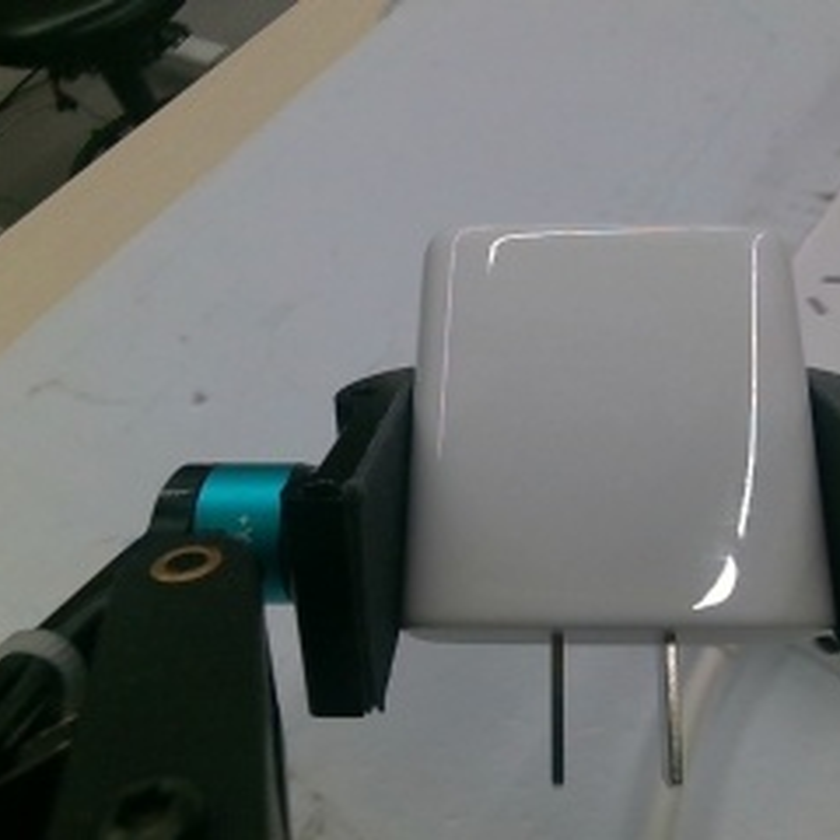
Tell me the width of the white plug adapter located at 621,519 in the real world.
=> 2 in
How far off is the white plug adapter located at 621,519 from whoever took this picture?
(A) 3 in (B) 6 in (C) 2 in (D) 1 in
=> (A)
